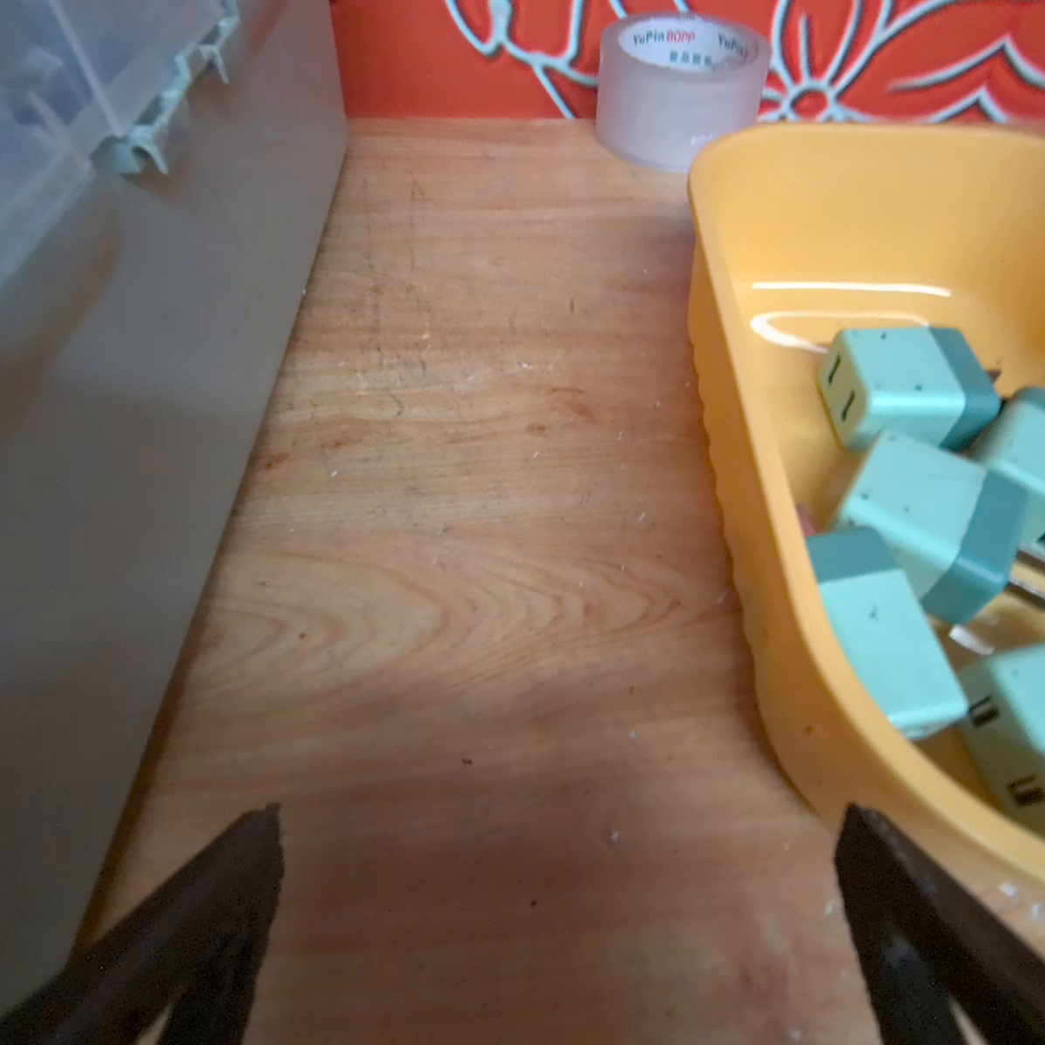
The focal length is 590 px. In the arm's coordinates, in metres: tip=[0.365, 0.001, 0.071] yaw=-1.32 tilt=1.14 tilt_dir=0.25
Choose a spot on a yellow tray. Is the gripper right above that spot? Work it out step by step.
Yellow tray: at (732, 299)
Going straight down, the gripper lands at: (555, 891)
Gap right in the image ~ 0.050 m
Gap up in the image ~ 0.123 m
Image right, in the arm's axes = (cos(yaw), sin(yaw)) = (cos(-1.32), sin(-1.32)) = (0.248, -0.969)
Image up, in the arm's axes = (-sin(yaw), cos(yaw)) = (0.969, 0.248)
Move = gap right * image right + gap up * image up = 0.050 * (0.248, -0.969) + 0.123 * (0.969, 0.248) = (0.132, -0.018) m
Goal = tip + move = (0.365, 0.001) + (0.132, -0.018) = (0.497, -0.017) m
Length of the move = sqrt(0.132**2 + (-0.018)**2) = 0.133 m
Lined up (within 0.02 m)? 0.133 >= 0.02, so no
